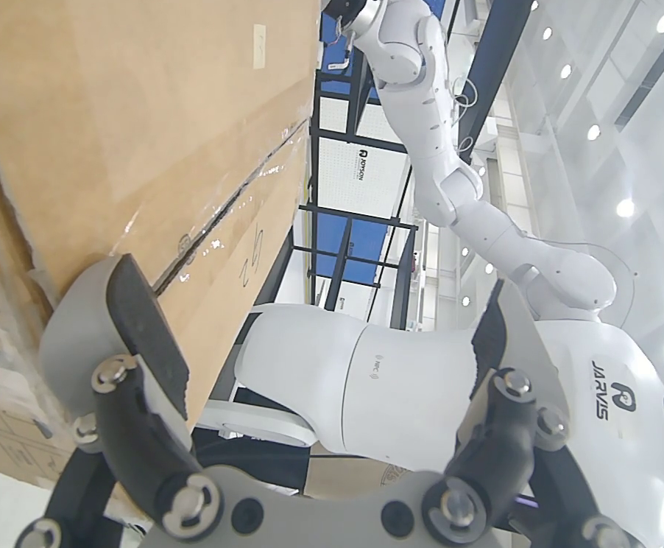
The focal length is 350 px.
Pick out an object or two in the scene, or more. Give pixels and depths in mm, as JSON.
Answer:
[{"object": "box", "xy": [93, 59], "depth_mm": 79}]

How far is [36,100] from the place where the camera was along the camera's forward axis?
0.067 meters

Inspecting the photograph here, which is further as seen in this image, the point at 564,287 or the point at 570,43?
the point at 570,43

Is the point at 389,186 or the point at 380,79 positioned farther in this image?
the point at 389,186

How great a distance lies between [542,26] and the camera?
520.2 cm

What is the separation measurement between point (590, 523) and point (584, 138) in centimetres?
599.7

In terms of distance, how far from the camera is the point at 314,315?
626 millimetres

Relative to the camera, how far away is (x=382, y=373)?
529mm

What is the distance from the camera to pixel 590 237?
4.425 m

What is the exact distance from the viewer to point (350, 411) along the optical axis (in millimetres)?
525

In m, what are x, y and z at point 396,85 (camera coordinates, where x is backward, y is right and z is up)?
(-0.547, 0.102, 0.298)

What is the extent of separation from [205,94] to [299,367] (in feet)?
1.558

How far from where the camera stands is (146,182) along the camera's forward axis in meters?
0.113

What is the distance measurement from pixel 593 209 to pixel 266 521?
5.666m

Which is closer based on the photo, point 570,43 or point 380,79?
point 380,79

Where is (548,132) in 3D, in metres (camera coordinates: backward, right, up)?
(-5.096, 3.189, 2.070)

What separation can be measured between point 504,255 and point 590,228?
16.002 feet

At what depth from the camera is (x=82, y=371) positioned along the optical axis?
8.3 centimetres
